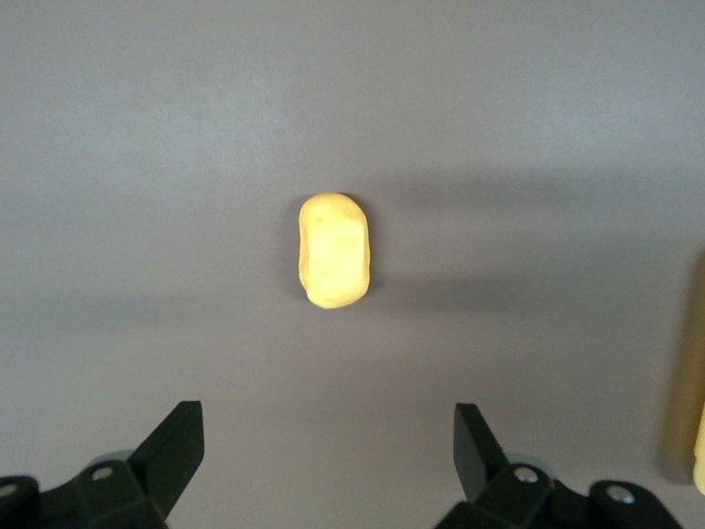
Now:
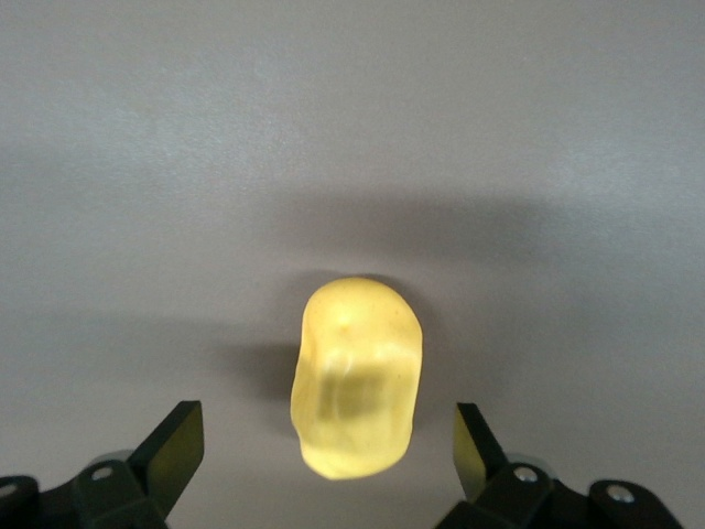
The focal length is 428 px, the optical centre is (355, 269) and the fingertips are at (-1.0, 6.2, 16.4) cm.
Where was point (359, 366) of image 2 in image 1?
[330, 237]
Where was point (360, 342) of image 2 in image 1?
[328, 224]
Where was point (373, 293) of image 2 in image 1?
[334, 197]
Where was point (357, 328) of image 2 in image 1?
[326, 217]
